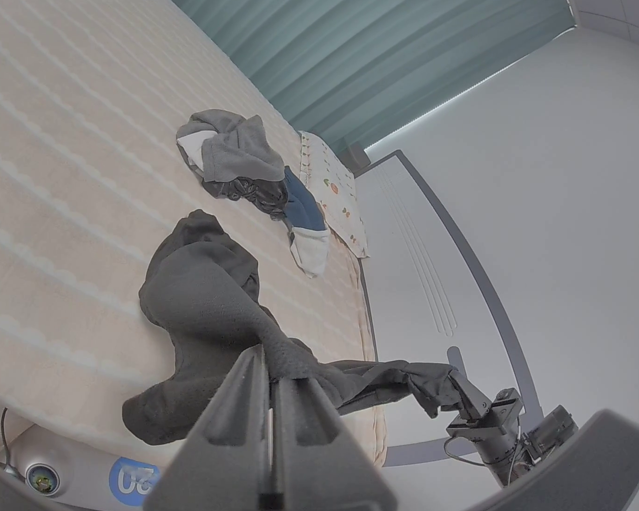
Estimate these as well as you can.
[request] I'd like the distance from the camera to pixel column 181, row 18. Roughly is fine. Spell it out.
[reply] sixty-six centimetres
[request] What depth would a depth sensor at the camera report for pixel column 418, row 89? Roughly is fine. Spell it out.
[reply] one hundred forty-three centimetres
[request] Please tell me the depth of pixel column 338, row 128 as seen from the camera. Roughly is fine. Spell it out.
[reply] one hundred sixty-four centimetres
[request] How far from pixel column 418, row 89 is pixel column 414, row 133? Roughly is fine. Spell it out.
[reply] thirty-four centimetres
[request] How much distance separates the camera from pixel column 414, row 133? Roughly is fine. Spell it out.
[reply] one hundred forty-seven centimetres
